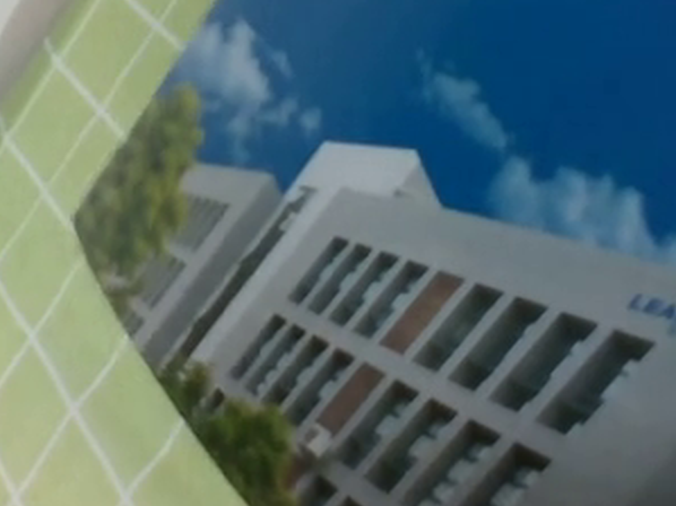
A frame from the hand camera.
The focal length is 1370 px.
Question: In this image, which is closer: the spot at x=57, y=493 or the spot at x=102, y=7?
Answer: spot at x=57, y=493

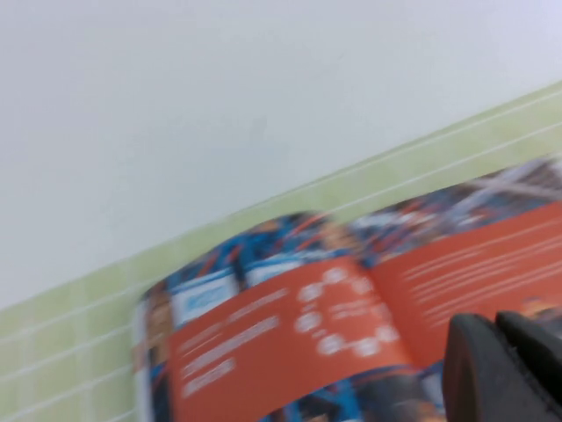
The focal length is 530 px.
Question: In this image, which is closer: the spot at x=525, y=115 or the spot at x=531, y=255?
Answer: spot at x=531, y=255

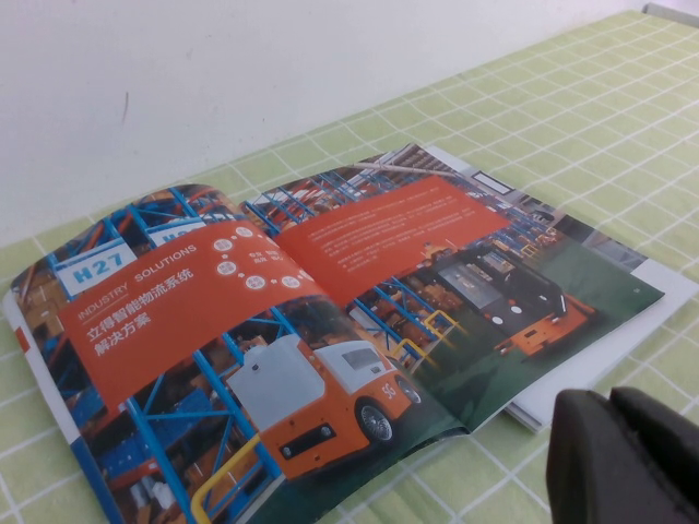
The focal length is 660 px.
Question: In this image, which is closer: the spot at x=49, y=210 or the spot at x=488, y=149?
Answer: spot at x=49, y=210

